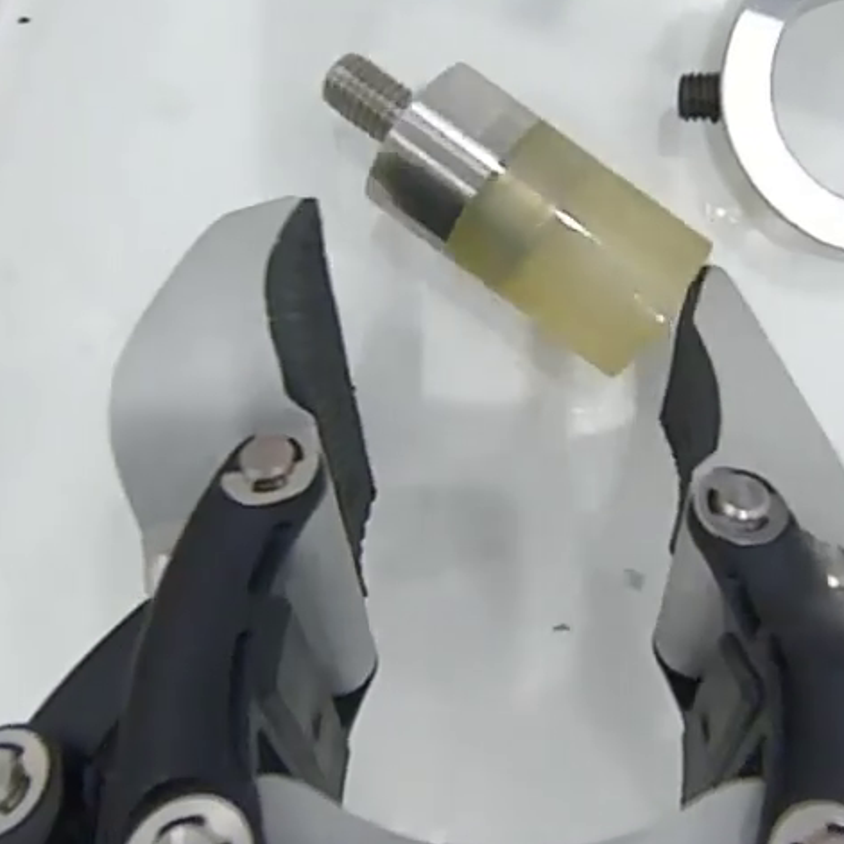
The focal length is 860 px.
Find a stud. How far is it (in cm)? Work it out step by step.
Location: (527, 219)
Edge pixels: (453, 262), (551, 127)
Apparent size = √((551 − 453)² + (262 − 127)²) = 167 px
Real size ≈ 2.4 cm
Depth = focal length × real size ÷ apparent size = 860 × 2.4 ÷ 167 = 12.4 cm
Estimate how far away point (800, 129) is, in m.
0.136
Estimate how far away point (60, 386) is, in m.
0.141
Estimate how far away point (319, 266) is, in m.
0.115
